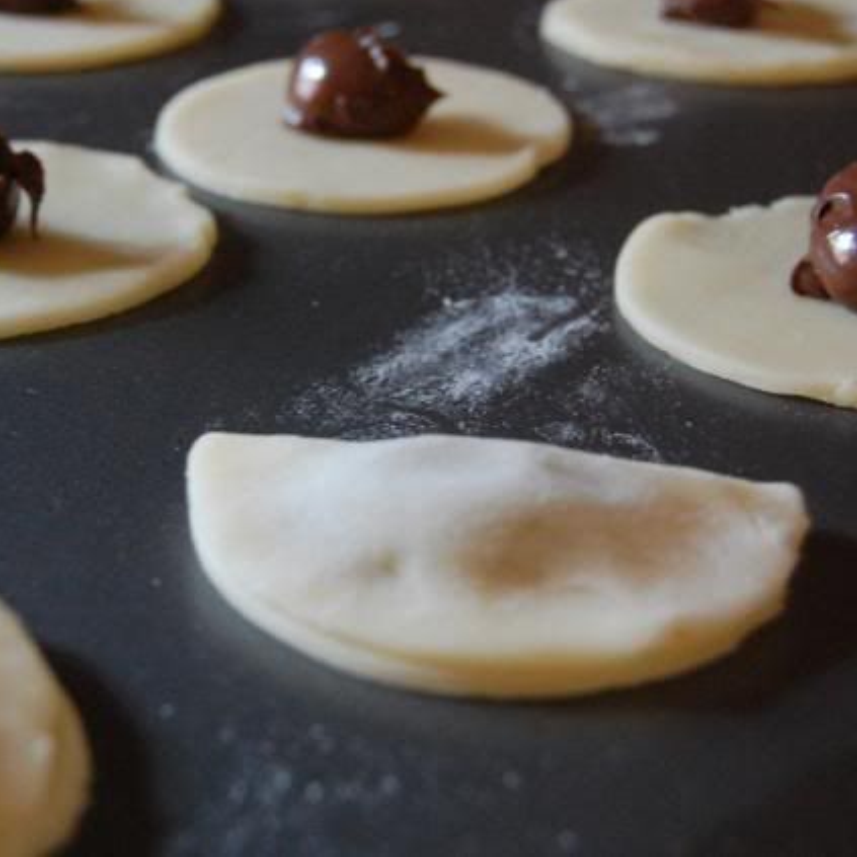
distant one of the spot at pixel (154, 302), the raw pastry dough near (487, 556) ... The spot at pixel (154, 302)
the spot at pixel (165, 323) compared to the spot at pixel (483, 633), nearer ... The spot at pixel (483, 633)
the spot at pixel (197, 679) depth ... 315 mm
